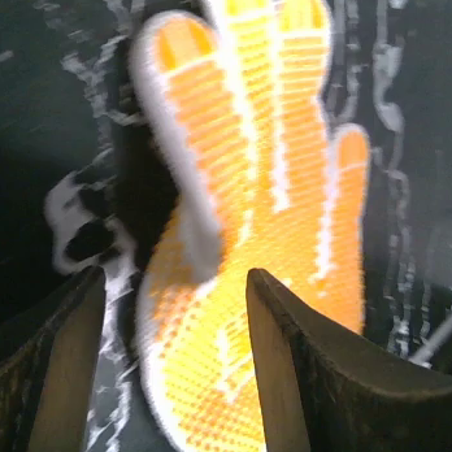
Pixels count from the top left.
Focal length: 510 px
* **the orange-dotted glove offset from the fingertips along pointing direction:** 4.7 cm
